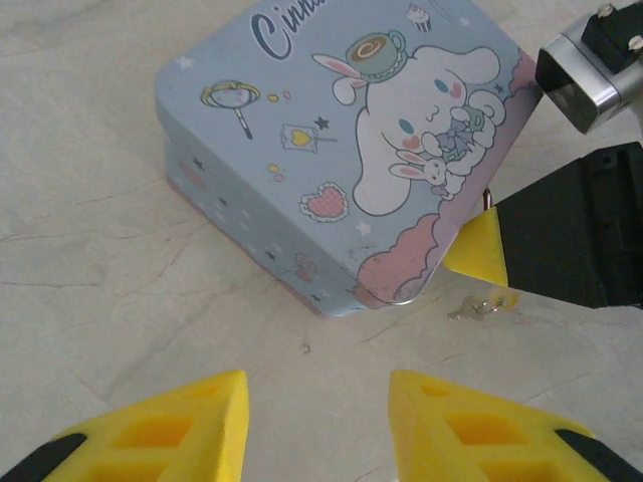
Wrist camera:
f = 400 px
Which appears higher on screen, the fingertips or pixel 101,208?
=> pixel 101,208
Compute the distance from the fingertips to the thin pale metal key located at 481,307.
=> 187 mm
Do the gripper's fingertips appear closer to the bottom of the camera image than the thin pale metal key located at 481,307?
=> yes
